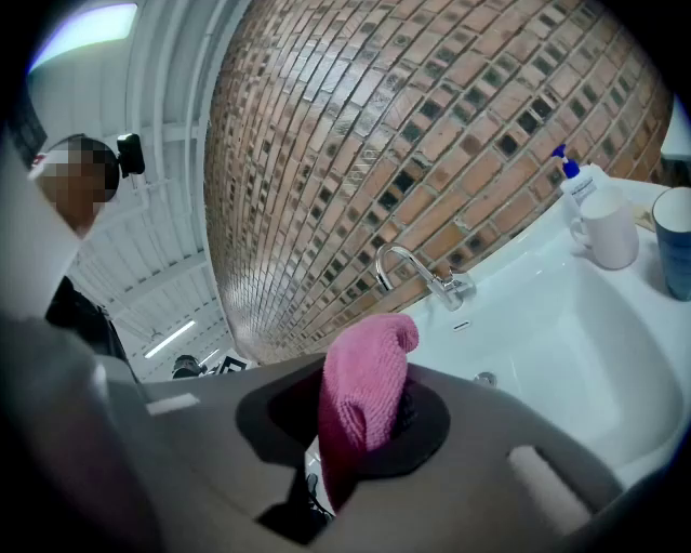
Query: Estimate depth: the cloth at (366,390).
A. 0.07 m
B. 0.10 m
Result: A.
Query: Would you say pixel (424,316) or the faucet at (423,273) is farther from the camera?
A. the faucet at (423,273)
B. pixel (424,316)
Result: B.
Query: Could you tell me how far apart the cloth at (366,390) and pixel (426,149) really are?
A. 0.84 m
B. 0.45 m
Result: B.
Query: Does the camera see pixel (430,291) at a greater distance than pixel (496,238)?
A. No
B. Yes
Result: B.
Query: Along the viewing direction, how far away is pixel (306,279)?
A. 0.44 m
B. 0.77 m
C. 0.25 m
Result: B.
